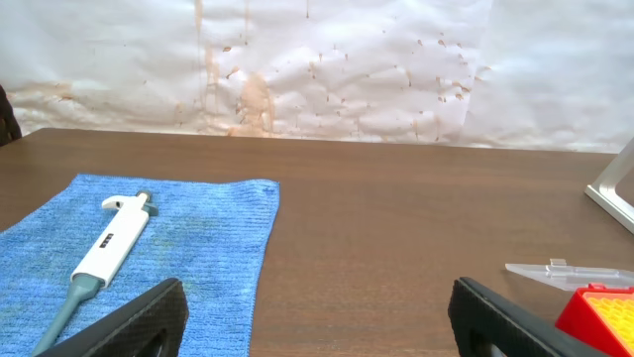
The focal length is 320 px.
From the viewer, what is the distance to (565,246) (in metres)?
0.374

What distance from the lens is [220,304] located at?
28.4 centimetres

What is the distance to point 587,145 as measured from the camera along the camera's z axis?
60.9cm

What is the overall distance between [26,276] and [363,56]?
1.735ft

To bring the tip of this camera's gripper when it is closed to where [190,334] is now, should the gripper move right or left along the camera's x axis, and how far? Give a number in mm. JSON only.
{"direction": "left", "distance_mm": 97}

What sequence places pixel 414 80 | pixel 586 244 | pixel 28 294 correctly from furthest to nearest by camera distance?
pixel 414 80 > pixel 586 244 > pixel 28 294

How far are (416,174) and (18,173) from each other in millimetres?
598

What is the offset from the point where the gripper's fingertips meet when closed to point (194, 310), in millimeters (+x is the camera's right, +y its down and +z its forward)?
(-100, 78, 181)

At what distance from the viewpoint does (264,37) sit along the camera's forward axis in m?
0.537

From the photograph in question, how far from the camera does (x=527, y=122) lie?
59.1 centimetres

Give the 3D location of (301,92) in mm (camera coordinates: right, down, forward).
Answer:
(-15, -156, 578)

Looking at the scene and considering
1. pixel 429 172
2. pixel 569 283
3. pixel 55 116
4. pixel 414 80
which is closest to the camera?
pixel 569 283

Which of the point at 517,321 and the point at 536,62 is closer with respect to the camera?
the point at 517,321

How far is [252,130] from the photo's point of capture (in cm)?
61.3

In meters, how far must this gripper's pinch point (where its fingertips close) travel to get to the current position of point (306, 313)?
0.204

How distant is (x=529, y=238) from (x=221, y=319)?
1.186 ft

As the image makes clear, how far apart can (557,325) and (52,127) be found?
2.699ft

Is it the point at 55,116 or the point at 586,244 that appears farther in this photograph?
the point at 55,116

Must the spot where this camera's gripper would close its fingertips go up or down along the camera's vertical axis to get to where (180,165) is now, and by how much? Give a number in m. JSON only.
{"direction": "up", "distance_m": 0.059}

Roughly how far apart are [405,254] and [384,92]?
0.325 m

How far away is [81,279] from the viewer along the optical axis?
28.8 cm

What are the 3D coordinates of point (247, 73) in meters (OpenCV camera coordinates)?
(-0.111, -0.186, 0.565)

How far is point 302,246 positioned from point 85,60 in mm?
520

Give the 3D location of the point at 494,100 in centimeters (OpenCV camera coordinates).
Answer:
(33.2, -14.2, 57.4)

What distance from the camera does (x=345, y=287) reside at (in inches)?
12.23

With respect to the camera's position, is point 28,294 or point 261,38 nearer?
point 28,294

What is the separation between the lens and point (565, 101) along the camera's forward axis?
573mm
